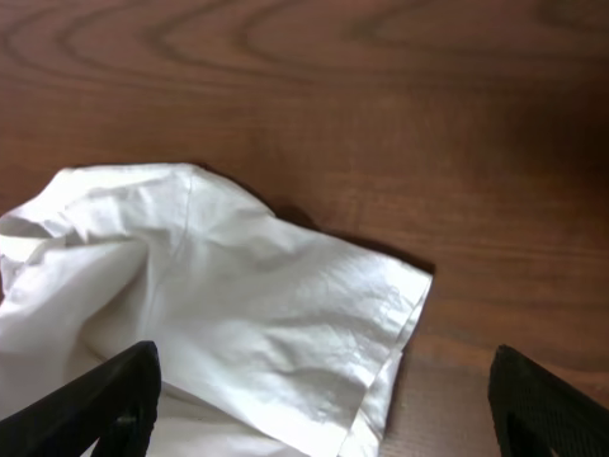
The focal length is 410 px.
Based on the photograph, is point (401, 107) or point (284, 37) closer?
point (401, 107)

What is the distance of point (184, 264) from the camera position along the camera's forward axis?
33.7 centimetres

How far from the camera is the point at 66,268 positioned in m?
0.358

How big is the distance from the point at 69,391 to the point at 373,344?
22.9 centimetres

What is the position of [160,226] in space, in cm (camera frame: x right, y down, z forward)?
(-11.9, -0.2, 34.8)

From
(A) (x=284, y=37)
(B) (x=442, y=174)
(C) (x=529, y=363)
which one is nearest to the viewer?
(C) (x=529, y=363)

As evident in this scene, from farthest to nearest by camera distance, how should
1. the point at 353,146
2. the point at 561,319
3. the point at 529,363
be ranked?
the point at 353,146 > the point at 561,319 > the point at 529,363

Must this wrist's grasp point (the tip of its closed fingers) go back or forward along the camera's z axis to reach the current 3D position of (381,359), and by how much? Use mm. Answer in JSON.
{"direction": "forward", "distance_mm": 179}

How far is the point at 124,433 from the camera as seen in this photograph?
0.085 meters

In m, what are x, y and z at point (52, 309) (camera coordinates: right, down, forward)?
(-0.210, 0.067, 0.353)

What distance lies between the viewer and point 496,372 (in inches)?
3.55

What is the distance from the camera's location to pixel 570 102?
0.268m

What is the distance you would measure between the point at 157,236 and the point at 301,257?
5.01 inches

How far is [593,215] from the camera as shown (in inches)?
9.97

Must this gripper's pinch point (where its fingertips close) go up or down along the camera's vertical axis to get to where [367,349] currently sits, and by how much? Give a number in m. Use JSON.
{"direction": "down", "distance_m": 0.048}

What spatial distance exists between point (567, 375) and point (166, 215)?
0.312 metres

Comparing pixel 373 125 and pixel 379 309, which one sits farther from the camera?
pixel 373 125

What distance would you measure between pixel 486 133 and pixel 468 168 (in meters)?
0.027

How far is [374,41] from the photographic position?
0.320 m

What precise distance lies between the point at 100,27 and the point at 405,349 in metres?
0.415

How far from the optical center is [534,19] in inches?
11.18

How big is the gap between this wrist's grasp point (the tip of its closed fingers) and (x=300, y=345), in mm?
204

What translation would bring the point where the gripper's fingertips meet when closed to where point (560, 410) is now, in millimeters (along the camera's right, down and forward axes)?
(38, -4, -29)

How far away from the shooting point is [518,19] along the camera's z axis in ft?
0.943

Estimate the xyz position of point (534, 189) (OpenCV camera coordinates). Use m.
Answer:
(0.154, -0.026, 0.267)

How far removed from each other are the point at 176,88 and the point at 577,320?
361mm

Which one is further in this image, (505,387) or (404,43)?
(404,43)
